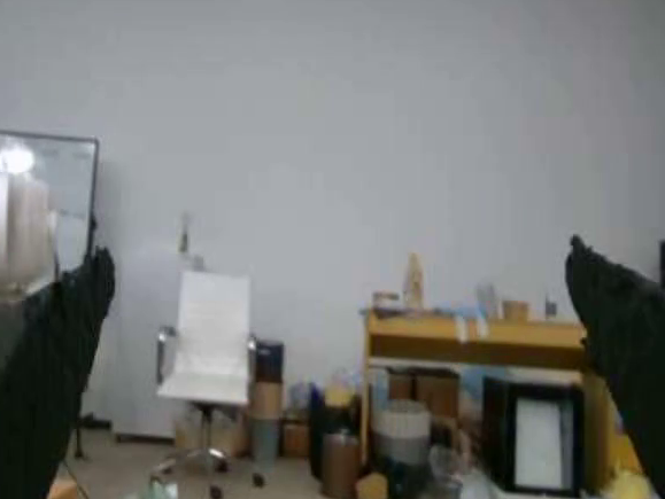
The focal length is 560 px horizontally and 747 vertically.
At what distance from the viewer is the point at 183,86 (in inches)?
163.74

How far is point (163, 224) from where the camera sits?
407.1cm

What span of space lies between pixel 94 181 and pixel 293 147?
4.811ft

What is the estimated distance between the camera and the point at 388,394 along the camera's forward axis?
3.531 meters

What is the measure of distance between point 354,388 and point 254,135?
1679 millimetres

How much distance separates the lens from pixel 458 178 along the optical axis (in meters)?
4.172

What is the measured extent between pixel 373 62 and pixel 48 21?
2.475m

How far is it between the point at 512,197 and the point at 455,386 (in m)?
1.207

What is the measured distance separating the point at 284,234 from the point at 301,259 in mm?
188

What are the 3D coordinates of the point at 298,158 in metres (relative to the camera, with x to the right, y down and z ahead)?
(-0.260, -0.499, 4.139)

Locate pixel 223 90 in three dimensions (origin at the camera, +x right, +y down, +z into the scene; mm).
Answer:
(-820, -893, 4166)

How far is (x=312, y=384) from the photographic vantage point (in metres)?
3.979

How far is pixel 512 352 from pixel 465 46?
1.801 meters

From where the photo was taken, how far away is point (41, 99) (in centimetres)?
411.6

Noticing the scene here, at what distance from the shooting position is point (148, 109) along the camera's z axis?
4139 mm

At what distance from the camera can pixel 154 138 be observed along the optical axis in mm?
4123

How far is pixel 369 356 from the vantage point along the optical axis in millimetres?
3237

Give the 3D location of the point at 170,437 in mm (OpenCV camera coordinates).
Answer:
(-1088, 949, 3660)
